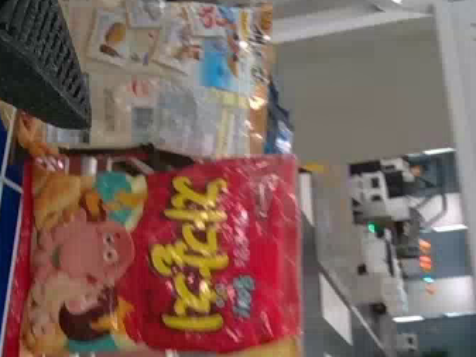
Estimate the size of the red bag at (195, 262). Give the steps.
Actual size ≈ 21.3 cm
Endpoints: (16, 269), (298, 258)
Apparent size = sqrt((298 - 16)^2 + (269 - 258)^2) = 282 px
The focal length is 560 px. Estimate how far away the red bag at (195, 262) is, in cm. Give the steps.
Depth = focal length * actual size / apparent size = 560 * 21.3 / 282 = 42.3 cm
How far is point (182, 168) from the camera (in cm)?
44.8
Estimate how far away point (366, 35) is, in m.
1.937
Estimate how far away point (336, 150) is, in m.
2.482
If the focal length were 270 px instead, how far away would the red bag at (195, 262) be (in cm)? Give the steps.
Depth = focal length * actual size / apparent size = 270 * 21.3 / 282 = 20.4 cm
